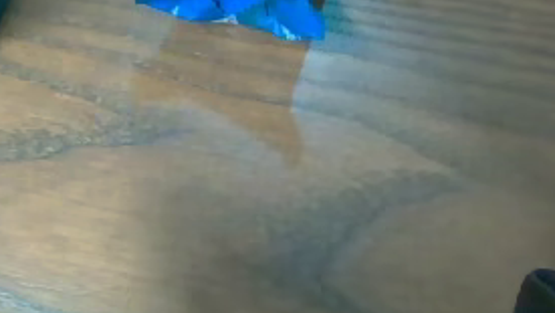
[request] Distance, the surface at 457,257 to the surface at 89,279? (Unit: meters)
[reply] 0.100
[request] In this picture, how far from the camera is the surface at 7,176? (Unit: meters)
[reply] 0.187
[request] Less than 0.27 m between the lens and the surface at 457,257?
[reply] Yes.
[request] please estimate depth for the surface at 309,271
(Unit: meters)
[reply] 0.185
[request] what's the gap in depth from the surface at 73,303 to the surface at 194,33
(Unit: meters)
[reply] 0.030
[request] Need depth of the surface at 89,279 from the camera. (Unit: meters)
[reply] 0.179
